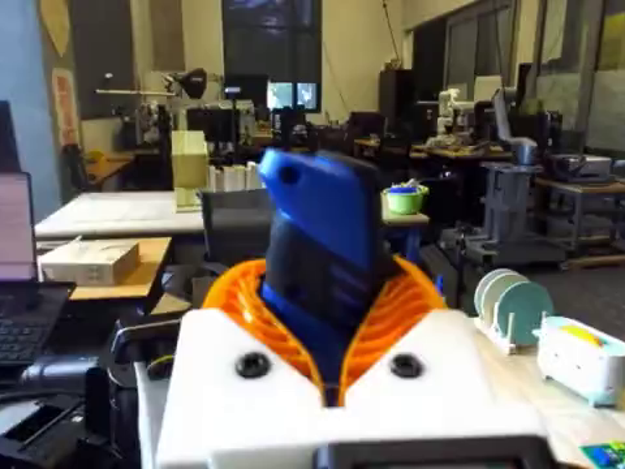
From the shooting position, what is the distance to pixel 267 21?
5.588m

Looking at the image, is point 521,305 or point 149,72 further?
point 149,72

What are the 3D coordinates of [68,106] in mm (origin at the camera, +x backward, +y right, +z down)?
(-3150, -1599, -843)

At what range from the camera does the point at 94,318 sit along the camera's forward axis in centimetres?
112.1

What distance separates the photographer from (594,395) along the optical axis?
28.11 inches

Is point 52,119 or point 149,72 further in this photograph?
point 149,72

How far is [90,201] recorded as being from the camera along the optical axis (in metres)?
2.399

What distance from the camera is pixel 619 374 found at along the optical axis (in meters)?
0.700

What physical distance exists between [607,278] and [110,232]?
3.521 m

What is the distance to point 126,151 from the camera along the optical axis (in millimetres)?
4318

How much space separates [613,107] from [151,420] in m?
5.132

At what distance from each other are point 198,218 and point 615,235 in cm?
364.6

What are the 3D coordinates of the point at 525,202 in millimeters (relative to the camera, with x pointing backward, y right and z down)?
(-3662, 1652, -249)

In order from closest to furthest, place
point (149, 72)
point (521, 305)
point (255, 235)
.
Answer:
1. point (521, 305)
2. point (255, 235)
3. point (149, 72)

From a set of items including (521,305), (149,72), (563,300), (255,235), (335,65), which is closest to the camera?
(521,305)

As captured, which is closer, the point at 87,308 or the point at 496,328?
the point at 496,328

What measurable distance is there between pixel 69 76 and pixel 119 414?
3.411 metres

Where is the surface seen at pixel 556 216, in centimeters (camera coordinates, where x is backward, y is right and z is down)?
(-398.4, 206.4, -14.9)

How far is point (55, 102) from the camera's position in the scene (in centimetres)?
294.0

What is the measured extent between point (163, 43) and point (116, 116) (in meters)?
1.307

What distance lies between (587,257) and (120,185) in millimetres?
3801

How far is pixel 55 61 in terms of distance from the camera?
294.6cm

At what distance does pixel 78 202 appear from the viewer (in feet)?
7.870
